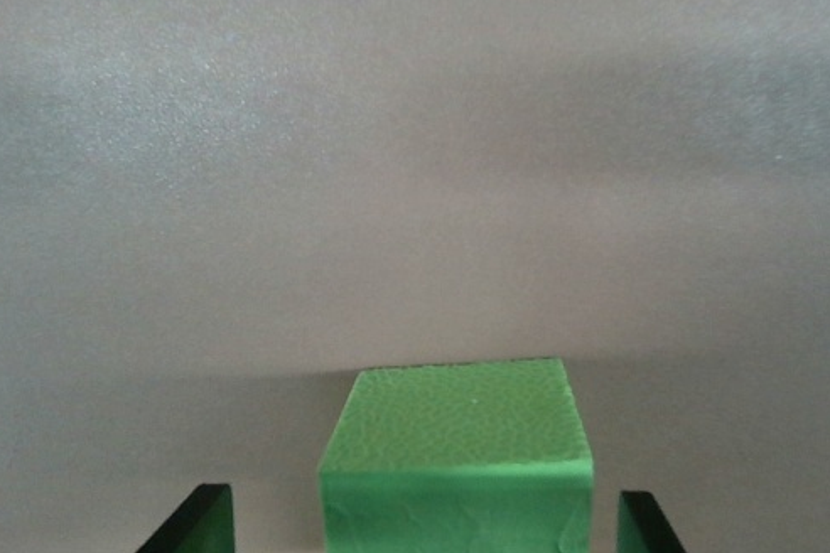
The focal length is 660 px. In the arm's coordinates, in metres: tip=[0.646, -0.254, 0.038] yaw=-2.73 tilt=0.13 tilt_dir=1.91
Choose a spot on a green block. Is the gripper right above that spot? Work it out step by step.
Green block: pixel (456, 467)
Spot straight below the gripper: (426, 524)
Offset right in the picture: about 0.009 m
Offset up in the picture: about 0.024 m
Picture right, in the arm's axes = (cos(yaw), sin(yaw)) = (cos(-2.73), sin(-2.73)) = (-0.916, -0.400)
Picture up, in the arm's axes = (-sin(yaw), cos(yaw)) = (0.400, -0.916)
Move = offset right * picture right + offset up * picture up = 0.009 * (-0.916, -0.400) + 0.024 * (0.400, -0.916) = (0.001, -0.026) m
Goal = tip + move = (0.646, -0.254) + (0.001, -0.026) = (0.647, -0.280) m
Length of the move = sqrt(0.001^2 + (-0.026)^2) = 0.026 m
Lined up (within 0.02 m)? 0.026 >= 0.02, so no
